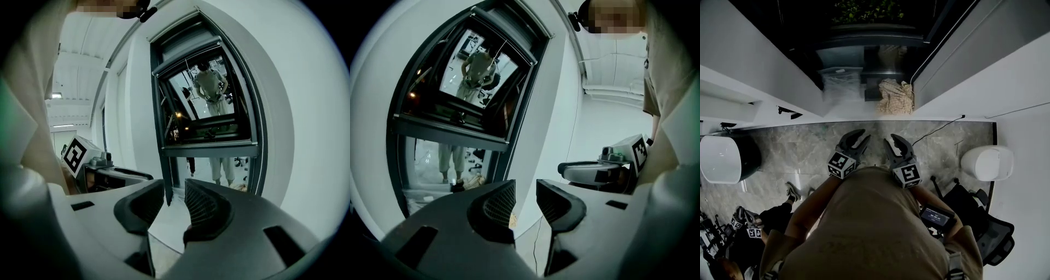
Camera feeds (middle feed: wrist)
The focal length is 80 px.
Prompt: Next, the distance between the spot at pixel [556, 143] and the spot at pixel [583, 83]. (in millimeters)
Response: about 1675 mm

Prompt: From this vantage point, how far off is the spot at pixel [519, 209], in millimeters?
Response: about 512 mm

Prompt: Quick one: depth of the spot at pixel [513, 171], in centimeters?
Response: about 61.2 cm

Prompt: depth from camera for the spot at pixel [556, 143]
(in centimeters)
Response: about 63.5 cm

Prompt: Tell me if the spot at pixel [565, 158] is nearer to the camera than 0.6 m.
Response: no

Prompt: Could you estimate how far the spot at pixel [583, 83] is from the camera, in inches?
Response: about 51.5 in

